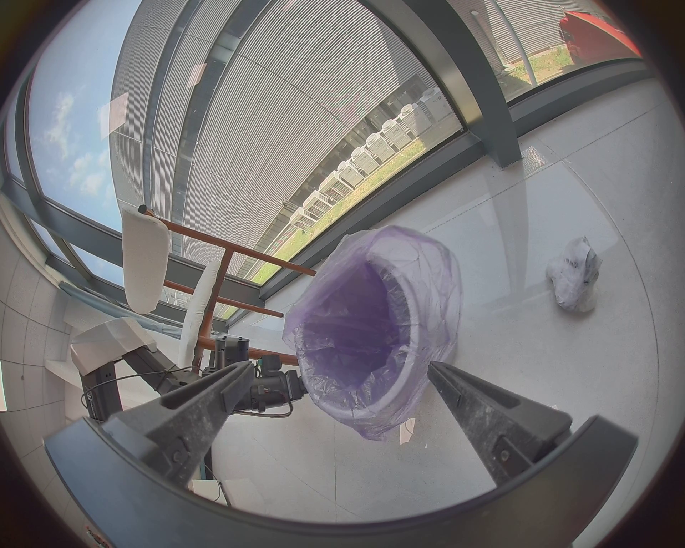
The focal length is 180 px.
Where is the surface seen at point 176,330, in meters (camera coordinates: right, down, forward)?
(-2.394, 0.807, 2.085)

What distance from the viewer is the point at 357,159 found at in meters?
0.524

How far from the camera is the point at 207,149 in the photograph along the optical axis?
0.445 metres

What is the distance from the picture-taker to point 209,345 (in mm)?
339

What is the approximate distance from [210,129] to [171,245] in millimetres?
849

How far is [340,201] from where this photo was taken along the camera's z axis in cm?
67.5

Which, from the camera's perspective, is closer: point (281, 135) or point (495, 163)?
point (495, 163)

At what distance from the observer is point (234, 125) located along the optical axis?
0.395m

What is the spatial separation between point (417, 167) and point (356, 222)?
275 mm

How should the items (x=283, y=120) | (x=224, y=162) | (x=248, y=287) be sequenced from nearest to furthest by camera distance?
(x=283, y=120) < (x=224, y=162) < (x=248, y=287)

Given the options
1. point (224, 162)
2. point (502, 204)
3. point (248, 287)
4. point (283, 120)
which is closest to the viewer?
point (502, 204)

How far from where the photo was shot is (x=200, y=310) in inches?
13.66

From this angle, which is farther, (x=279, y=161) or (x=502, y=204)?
(x=279, y=161)

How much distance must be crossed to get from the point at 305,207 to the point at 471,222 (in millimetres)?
571

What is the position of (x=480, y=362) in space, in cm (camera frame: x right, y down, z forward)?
(26.4, 16.6, 28.1)

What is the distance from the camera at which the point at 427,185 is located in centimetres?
48.5

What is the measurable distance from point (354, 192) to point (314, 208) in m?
0.171

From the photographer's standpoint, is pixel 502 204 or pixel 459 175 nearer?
pixel 502 204

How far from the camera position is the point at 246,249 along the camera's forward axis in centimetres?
63.4

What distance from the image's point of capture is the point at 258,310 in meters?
0.882

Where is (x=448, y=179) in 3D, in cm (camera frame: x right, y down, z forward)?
(31.0, -27.6, 45.1)

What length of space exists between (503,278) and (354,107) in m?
0.537

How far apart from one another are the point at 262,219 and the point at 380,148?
550 millimetres
